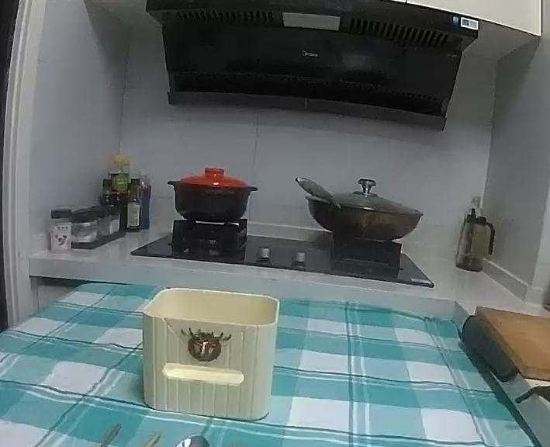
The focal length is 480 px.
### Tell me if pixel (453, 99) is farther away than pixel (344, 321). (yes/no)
Yes.

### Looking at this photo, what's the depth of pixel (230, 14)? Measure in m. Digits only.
1.25

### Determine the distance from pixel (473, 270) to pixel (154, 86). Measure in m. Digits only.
1.22

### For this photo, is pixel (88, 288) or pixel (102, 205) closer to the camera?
pixel (88, 288)

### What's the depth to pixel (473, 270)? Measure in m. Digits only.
1.41

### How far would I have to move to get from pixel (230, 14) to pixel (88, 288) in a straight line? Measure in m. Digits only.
0.82

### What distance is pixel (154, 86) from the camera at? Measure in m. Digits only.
1.59

